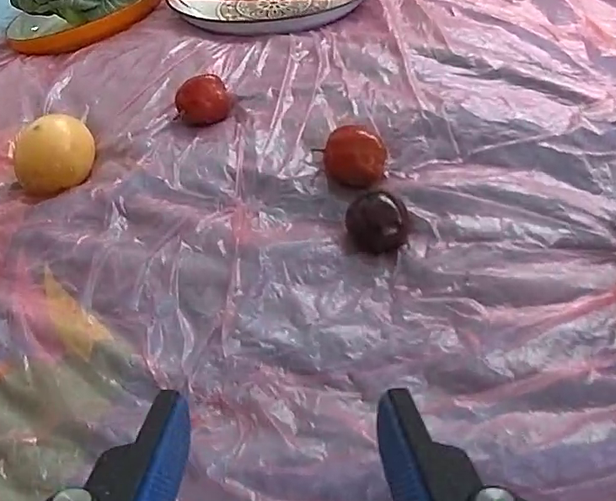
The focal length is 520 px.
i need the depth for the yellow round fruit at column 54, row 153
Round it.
0.27m

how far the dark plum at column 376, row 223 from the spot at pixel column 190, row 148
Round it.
0.12m

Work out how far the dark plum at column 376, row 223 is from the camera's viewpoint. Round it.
0.23m

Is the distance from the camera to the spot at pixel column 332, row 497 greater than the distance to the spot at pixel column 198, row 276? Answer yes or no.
No

